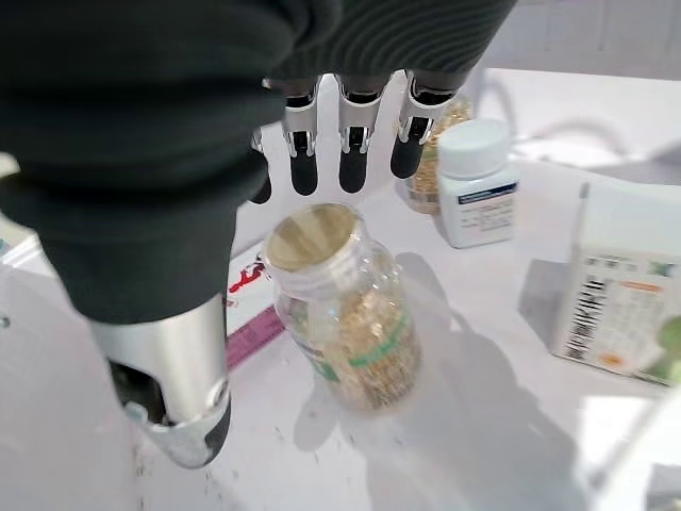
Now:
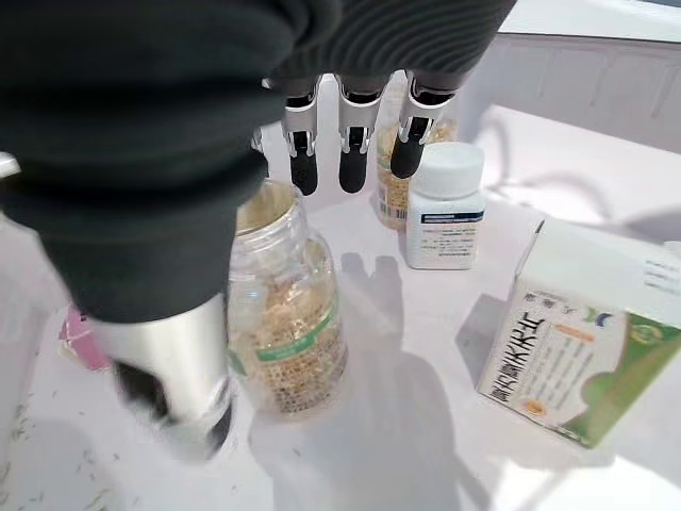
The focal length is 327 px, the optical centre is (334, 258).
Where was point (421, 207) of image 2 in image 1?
[456, 189]
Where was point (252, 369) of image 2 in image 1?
[343, 376]
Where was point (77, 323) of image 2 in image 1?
hidden
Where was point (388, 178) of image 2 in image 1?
hidden
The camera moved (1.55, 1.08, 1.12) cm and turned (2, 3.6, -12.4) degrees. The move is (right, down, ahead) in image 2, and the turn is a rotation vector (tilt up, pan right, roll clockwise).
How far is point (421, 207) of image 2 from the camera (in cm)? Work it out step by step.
Match in image 1: (456, 189)
Lens distortion: small
Without the rotation = (456, 189) rotated by (-2, -3.6, 12.4) degrees = (443, 227)
Disparity in x = 443 - 421 = 22 px
Pixels from centre = 443 - 334 = 109 px
Depth = (focal length × move right - pixels from centre × move ahead) / disparity = (327 × 1.55 - 109 × 1.12) / 22 = (506.85 - 122.08) / 22 = 384.77 / 22 = 17.5 cm
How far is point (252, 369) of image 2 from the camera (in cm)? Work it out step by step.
Match in image 1: (343, 376)
Lens distortion: small
Without the rotation = (343, 376) rotated by (-2, -3.6, 12.4) degrees = (295, 386)
Disparity in x = 295 - 252 = 43 px
Pixels from centre = 295 - 334 = -39 px
Depth = (focal length × move right - pixels from centre × move ahead) / disparity = (327 × 1.55 - (-39) × 1.12) / 43 = (506.85 - (-43.68)) / 43 = 550.53 / 43 = 12.8 cm
